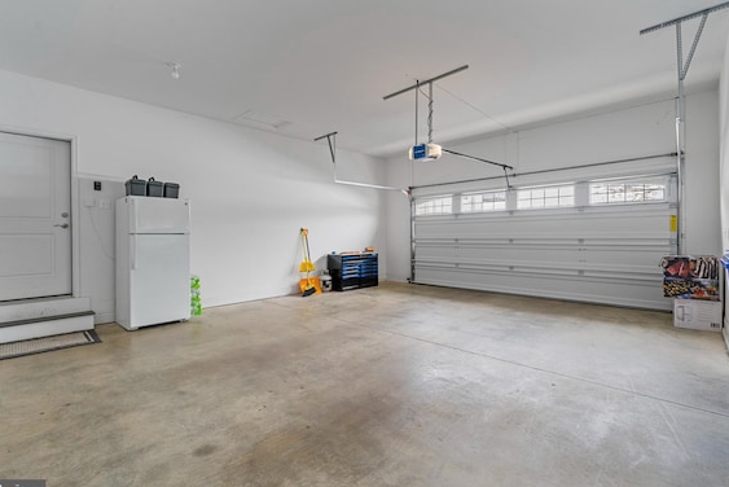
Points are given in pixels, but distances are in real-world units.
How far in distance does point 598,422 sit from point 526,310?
10.6ft

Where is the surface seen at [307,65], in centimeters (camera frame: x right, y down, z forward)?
(-63, -198, 385)

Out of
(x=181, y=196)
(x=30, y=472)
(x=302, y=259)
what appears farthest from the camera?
(x=302, y=259)

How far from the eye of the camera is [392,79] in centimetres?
417

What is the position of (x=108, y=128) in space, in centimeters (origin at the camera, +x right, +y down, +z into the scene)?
(-342, -154, 472)

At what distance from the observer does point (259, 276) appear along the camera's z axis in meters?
6.31

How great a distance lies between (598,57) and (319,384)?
4327 millimetres

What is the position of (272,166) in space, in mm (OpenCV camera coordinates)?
(-1689, -1430, 6483)

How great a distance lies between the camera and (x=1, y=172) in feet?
13.5

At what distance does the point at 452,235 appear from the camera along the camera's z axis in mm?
7564

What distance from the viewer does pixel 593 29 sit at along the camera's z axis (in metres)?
3.16

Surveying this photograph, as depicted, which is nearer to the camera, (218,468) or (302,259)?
(218,468)

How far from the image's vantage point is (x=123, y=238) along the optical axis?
4534 millimetres

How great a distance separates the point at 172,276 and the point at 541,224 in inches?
233

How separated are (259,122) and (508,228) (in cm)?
489

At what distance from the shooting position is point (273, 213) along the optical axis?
650 cm

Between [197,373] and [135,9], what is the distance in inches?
121

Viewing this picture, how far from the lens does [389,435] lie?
2.11m

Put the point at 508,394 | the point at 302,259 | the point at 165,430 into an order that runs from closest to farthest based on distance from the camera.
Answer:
the point at 165,430, the point at 508,394, the point at 302,259

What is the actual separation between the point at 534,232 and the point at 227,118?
5.63m

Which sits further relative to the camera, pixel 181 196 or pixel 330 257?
pixel 330 257

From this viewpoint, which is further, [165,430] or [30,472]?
[165,430]

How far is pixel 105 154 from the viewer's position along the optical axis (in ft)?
15.4
